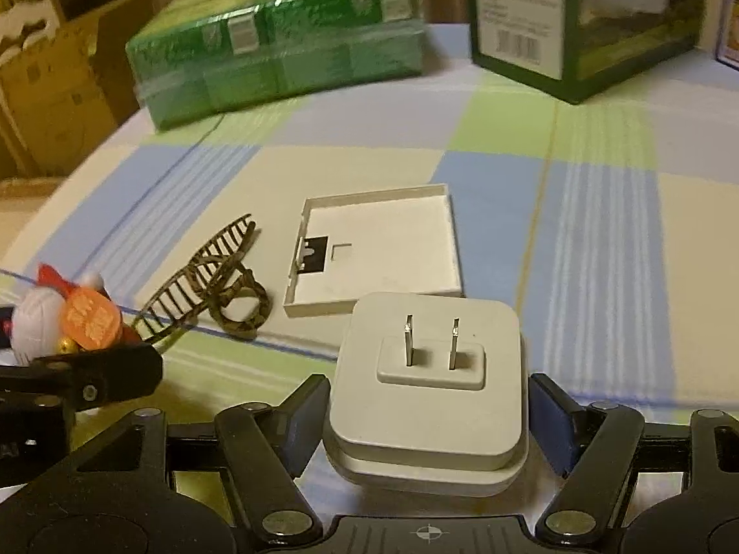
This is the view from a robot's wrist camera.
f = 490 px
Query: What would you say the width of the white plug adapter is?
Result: Just about 5.0cm.
